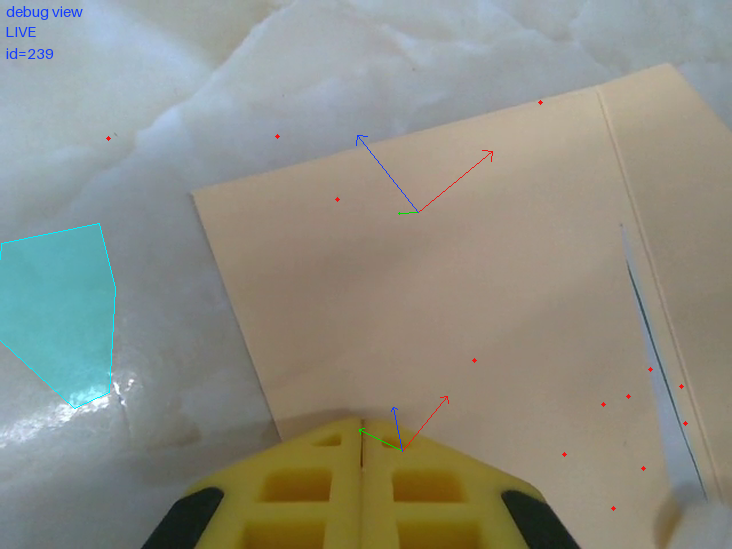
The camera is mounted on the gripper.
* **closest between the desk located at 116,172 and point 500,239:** desk located at 116,172
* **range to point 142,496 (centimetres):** 8.2
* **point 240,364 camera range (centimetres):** 8.9
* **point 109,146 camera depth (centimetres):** 8.4
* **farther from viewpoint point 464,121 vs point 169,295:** point 464,121
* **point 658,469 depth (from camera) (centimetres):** 11.9
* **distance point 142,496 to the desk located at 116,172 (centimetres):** 6.1
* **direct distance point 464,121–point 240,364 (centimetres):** 7.5
